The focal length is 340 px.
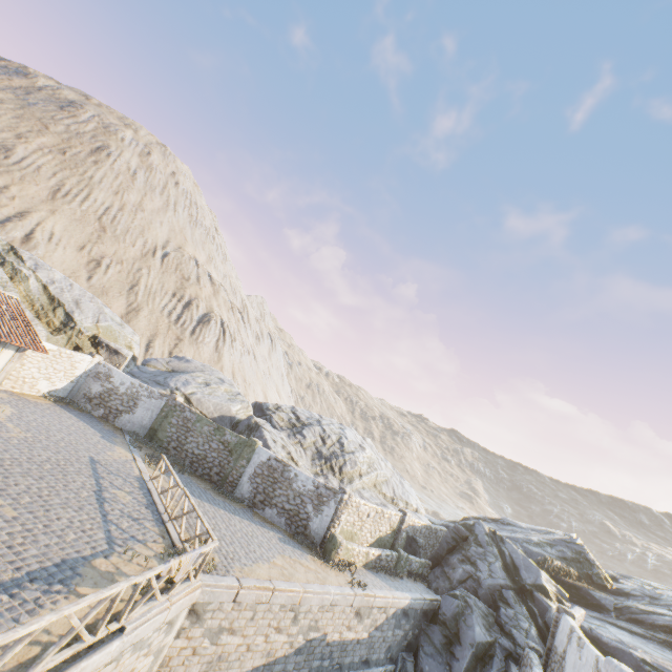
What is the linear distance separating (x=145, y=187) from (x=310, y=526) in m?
71.0

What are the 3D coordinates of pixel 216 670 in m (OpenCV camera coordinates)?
(-3.70, 10.39, 10.44)

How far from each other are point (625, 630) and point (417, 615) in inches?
494

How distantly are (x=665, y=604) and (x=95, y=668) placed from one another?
104ft

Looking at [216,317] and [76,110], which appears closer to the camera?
[216,317]

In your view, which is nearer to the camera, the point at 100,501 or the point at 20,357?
the point at 100,501

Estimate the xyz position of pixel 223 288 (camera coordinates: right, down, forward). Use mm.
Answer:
(-22760, -9633, 67750)

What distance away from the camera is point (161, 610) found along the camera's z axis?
8195 millimetres

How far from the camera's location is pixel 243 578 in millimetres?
11102

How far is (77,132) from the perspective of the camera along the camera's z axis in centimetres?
5819

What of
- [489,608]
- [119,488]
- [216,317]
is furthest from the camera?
[216,317]

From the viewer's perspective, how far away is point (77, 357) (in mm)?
20641

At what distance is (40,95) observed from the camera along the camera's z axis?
60812 millimetres

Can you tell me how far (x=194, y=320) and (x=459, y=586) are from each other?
1822 inches

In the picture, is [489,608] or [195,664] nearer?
[195,664]

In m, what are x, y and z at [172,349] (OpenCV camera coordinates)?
(-21.50, 1.73, 44.25)

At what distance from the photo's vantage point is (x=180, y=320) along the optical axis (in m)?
49.0

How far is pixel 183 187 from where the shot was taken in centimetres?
7850

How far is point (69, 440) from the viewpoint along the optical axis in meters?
15.4

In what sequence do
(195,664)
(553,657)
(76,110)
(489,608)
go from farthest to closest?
(76,110) → (489,608) → (553,657) → (195,664)

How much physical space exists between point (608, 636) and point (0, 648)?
25157 mm

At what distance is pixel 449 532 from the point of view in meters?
22.9

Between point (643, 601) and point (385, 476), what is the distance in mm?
18364
